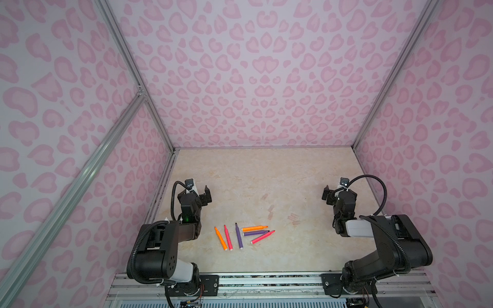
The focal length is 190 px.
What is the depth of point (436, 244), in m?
0.733
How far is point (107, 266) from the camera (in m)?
0.736
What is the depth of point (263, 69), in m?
0.905
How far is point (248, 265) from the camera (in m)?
0.800
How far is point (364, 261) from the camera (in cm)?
59.6
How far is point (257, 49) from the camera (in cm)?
84.5
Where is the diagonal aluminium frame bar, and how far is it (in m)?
(68, 202), 0.548 m
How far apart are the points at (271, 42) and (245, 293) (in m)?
1.024
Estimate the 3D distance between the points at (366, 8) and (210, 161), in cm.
100.7
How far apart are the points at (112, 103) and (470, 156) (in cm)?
129.5
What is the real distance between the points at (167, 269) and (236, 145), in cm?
90.5
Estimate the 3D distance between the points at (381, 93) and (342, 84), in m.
0.211
